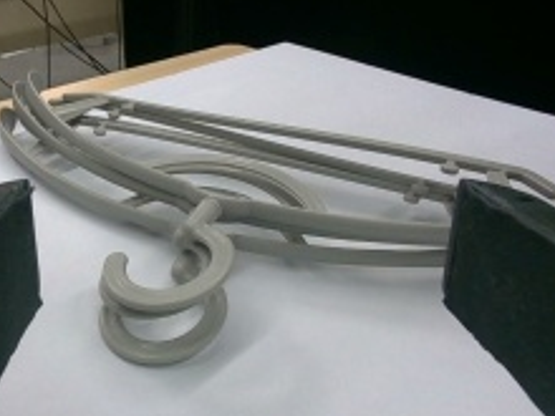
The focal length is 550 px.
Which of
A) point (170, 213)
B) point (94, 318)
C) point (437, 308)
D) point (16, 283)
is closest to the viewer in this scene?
point (16, 283)

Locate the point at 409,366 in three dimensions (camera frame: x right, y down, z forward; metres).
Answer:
(0.061, 0.075, 0.277)

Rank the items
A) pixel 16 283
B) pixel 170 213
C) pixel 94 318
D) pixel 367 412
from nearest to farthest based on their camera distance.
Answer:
1. pixel 16 283
2. pixel 367 412
3. pixel 94 318
4. pixel 170 213

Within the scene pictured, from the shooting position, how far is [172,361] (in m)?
0.257

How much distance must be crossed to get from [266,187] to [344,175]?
2.21 inches

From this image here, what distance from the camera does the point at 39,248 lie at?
12.56 inches

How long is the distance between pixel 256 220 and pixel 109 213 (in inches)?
3.84

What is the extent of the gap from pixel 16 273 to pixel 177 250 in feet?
0.817

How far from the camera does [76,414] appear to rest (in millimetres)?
229

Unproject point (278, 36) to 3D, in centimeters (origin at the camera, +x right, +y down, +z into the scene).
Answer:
(0.0, -43.0, 136.0)

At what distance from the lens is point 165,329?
0.276 m

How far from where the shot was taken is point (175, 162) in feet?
1.269

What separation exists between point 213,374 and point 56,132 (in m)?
0.209

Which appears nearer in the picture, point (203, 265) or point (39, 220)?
point (203, 265)

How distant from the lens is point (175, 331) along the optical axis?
276 mm

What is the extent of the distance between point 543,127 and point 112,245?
40.8 centimetres

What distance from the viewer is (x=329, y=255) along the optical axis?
0.319 m

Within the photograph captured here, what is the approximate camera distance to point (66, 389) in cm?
23.9

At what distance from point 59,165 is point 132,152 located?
0.191ft

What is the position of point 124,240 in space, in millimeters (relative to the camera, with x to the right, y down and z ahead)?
(-96, 20, 334)

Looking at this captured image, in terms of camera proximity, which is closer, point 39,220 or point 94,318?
point 94,318

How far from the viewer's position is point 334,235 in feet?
1.029

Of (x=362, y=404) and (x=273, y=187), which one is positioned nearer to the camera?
(x=362, y=404)
